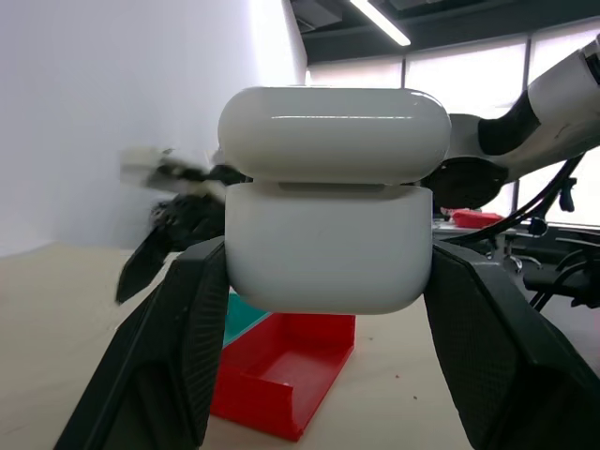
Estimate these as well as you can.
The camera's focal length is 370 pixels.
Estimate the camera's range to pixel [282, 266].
approx. 8.7 centimeters
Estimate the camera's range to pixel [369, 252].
approx. 8.6 centimeters
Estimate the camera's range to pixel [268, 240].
approx. 8.7 centimeters
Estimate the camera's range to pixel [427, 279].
approx. 9.1 centimeters
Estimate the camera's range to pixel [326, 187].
approx. 8.8 centimeters
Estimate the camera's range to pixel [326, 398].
approx. 30.4 centimeters
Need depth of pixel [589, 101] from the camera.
approx. 26.3 centimeters
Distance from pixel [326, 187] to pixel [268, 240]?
approx. 1.9 centimeters
